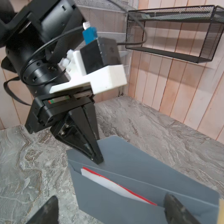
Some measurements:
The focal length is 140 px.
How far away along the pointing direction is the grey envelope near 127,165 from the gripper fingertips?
approx. 77 millimetres
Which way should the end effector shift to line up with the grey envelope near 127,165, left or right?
right
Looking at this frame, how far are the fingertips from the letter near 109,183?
approx. 103 millimetres
